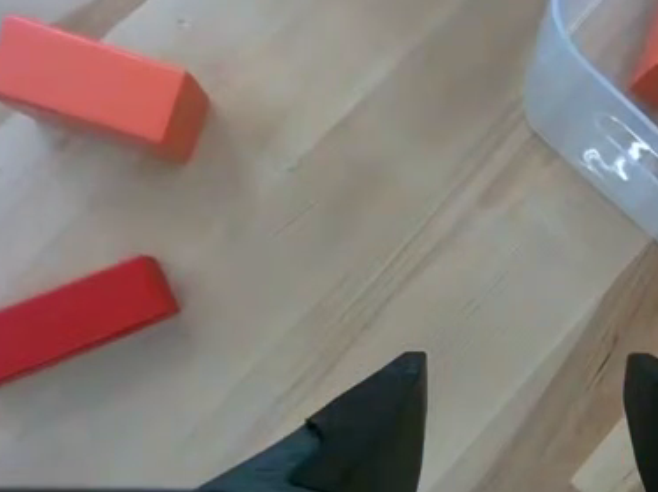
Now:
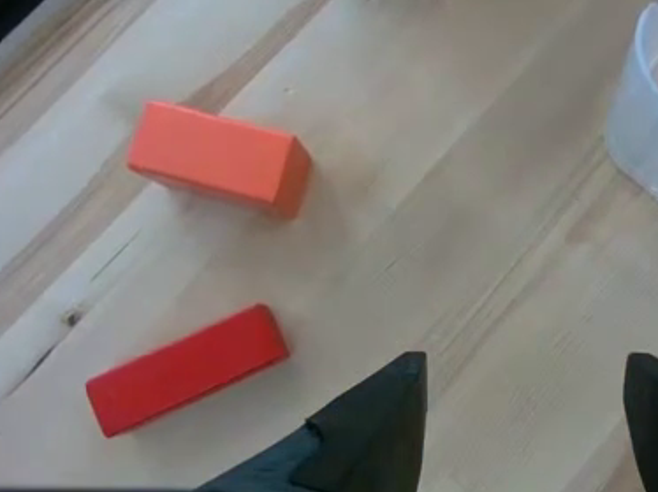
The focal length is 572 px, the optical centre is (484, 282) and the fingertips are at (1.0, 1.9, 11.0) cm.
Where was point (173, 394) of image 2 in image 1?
[41, 351]
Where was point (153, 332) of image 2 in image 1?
[18, 281]
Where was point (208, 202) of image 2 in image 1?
[85, 139]
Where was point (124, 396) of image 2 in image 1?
out of view
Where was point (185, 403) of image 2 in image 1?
[56, 360]
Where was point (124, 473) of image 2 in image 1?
out of view
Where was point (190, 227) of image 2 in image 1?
[64, 166]
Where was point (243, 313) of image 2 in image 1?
[125, 265]
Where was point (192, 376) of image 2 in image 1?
[64, 331]
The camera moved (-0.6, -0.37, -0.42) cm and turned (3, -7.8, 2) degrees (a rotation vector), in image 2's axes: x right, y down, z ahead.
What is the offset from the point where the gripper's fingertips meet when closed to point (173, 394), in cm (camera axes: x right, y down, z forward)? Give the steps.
Same point in image 1: (41, 351)
Lens distortion: small, but the point shifts too little to triangulate reliably
Depth ~ 22.7 cm
Right of the camera ~ -12.5 cm
Down from the camera ~ 4.5 cm
From the fingertips = (right, down, depth) - fingertips = (-12.5, 4.5, 22.7) - (1.0, 1.9, 11.0) = (-13.5, 2.6, 11.7) cm
If I closed now, would that point be between the fingertips? no
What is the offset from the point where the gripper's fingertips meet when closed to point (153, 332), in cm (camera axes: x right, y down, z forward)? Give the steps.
Same point in image 1: (18, 281)
Lens distortion: small, but the point shifts too little to triangulate reliably
Depth ~ 24.4 cm
Right of the camera ~ -14.3 cm
Down from the camera ~ 2.2 cm
From the fingertips = (right, down, depth) - fingertips = (-14.3, 2.2, 24.4) - (1.0, 1.9, 11.0) = (-15.3, 0.3, 13.4) cm
If I closed now, would that point be between the fingertips? no
